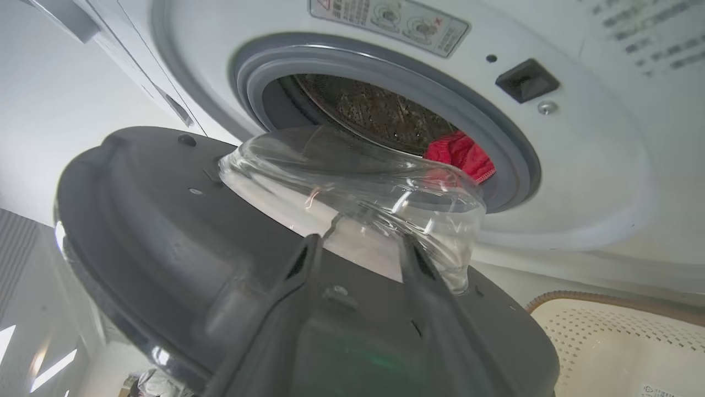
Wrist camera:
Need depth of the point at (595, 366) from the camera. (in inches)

14.1 in

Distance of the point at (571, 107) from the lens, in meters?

0.129 m

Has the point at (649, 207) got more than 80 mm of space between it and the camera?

Yes

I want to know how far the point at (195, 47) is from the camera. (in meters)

0.220 m

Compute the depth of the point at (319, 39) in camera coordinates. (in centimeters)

16.2 cm

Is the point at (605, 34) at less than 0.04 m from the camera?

No

